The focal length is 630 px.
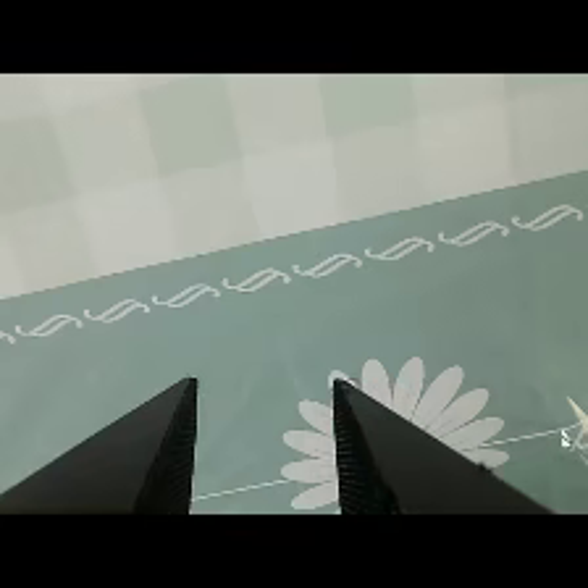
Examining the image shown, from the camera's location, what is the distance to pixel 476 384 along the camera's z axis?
0.319 metres

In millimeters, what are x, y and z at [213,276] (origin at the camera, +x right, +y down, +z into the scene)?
(-29, -13, 303)

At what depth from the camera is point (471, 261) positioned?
0.981ft

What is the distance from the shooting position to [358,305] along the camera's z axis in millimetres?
306

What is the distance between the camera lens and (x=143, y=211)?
29.3cm

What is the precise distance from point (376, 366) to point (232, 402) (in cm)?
7.6

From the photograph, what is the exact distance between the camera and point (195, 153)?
28.4 cm

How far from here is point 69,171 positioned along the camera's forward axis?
0.944 ft

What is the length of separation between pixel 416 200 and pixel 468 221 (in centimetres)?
2.7

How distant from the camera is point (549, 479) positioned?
1.104 feet

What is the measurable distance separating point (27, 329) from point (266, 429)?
131mm

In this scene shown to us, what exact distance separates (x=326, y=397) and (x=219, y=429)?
0.059m

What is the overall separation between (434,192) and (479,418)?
0.120 metres

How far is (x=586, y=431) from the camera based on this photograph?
1.074 feet

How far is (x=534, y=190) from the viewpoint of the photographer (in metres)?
0.288

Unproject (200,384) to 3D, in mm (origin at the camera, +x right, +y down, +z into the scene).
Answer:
(-37, 41, 321)

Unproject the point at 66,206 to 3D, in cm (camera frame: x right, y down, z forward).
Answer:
(-9.6, -4.6, 29.3)

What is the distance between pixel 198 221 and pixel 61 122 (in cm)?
7.4
